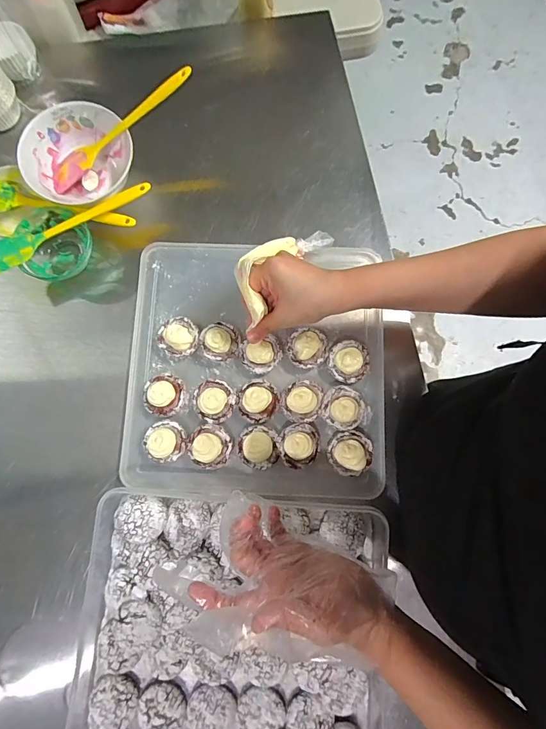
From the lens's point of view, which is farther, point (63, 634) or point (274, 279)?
point (63, 634)

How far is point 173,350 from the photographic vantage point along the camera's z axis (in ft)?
1.43

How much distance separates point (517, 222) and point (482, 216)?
4.94 inches

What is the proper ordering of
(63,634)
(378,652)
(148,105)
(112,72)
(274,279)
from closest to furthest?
(378,652) → (274,279) → (148,105) → (63,634) → (112,72)

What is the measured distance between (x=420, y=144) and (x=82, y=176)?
4.484ft

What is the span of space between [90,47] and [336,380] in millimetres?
599

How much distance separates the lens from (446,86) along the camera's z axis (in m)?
1.45

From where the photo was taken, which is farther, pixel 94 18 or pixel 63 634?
pixel 94 18

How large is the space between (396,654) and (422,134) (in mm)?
1645

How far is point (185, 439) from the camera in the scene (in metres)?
0.42

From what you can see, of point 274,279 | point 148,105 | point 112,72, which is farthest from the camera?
point 112,72

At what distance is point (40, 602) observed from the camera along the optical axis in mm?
490

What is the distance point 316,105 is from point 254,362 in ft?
1.25

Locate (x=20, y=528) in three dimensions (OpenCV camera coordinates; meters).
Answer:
(-0.354, 0.230, 0.513)

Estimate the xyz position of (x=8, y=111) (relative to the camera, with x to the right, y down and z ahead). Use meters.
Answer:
(-0.340, -0.324, 0.492)

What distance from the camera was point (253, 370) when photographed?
42.9cm

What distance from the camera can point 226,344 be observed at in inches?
16.81

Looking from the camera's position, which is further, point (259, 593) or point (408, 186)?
point (408, 186)

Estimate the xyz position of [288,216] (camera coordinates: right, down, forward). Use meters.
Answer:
(0.020, -0.186, 0.479)

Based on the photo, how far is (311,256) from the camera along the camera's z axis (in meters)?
0.47

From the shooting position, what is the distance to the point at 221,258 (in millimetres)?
469

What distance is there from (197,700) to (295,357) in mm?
364

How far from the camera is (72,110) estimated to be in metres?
0.46
